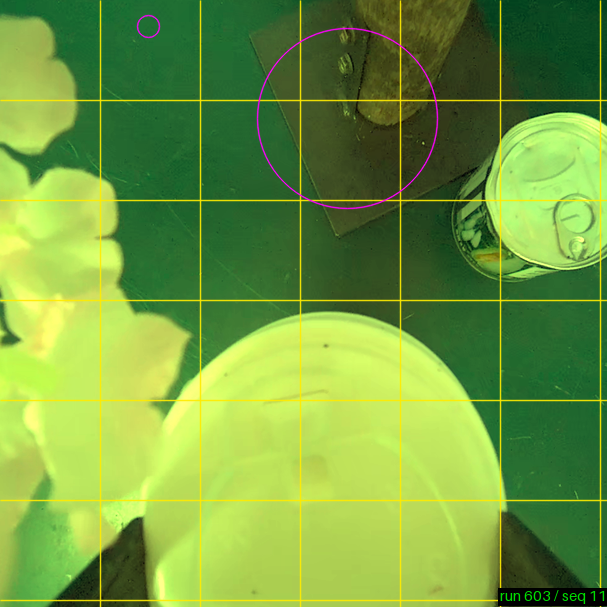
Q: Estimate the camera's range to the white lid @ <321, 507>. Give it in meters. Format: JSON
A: {"answer_m": 0.087}
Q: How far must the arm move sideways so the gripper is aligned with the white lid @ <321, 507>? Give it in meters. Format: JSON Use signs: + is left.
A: {"left_m": -0.002}
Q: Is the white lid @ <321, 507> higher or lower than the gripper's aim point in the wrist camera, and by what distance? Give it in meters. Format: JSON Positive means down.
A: {"down_m": -0.017}
